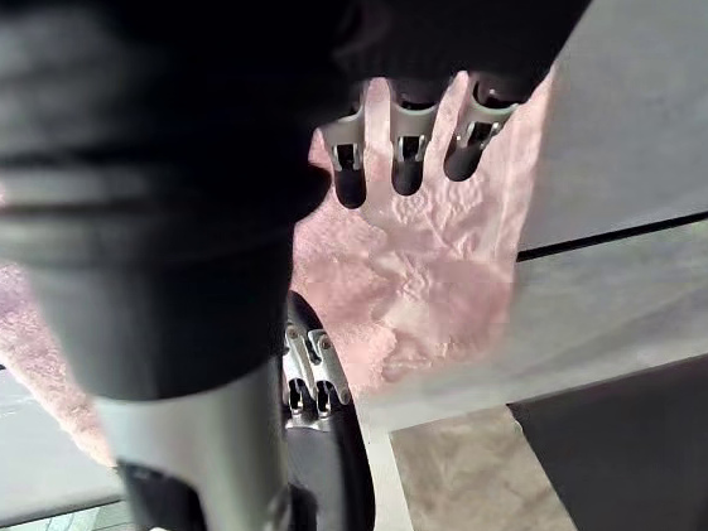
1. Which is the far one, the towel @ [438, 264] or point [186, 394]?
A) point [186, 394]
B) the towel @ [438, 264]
B
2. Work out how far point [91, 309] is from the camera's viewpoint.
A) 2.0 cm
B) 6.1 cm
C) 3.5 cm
B
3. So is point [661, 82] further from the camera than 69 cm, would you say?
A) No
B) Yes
A
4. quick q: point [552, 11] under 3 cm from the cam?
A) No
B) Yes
A
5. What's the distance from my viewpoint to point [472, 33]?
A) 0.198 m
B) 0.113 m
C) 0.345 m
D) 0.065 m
D
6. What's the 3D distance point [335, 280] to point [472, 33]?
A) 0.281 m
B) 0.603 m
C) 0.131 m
A
